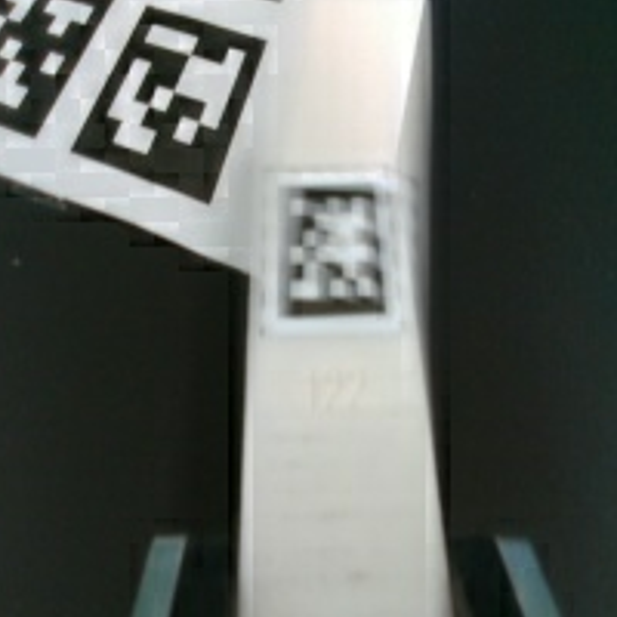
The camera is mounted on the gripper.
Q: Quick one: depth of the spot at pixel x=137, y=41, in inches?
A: Relative to the camera, the spot at pixel x=137, y=41 sits at a depth of 6.8 in.
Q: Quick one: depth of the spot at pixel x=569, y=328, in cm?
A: In camera coordinates, the spot at pixel x=569, y=328 has a depth of 12.3 cm.
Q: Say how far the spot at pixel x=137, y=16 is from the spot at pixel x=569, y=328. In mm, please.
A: The straight-line distance between the spot at pixel x=137, y=16 and the spot at pixel x=569, y=328 is 154 mm.
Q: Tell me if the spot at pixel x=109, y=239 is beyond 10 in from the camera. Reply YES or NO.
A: NO
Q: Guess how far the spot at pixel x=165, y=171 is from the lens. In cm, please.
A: The z-distance from the camera to the spot at pixel x=165, y=171 is 14.8 cm.
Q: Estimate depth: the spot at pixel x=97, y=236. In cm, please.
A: The distance between the lens and the spot at pixel x=97, y=236 is 13.9 cm.
